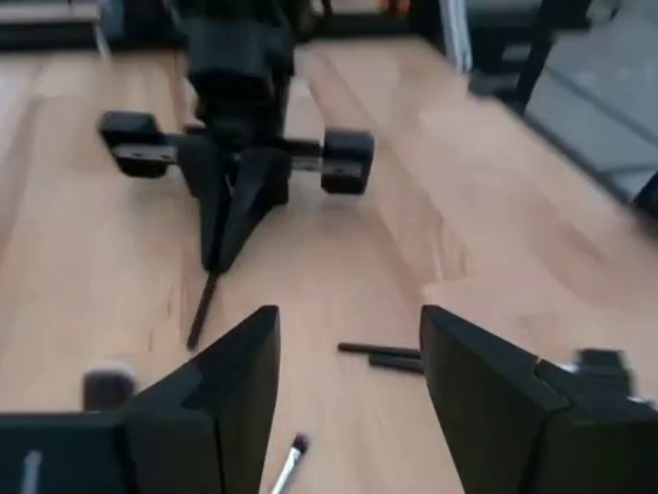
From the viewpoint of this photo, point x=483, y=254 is 30.1 centimetres away.
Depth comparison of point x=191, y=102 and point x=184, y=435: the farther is point x=191, y=102.
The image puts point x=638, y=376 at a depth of 23.8 centimetres.
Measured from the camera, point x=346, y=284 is 27.1 centimetres away.
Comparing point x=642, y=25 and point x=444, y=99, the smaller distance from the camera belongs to point x=444, y=99.
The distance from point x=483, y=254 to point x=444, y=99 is 24.6 centimetres.
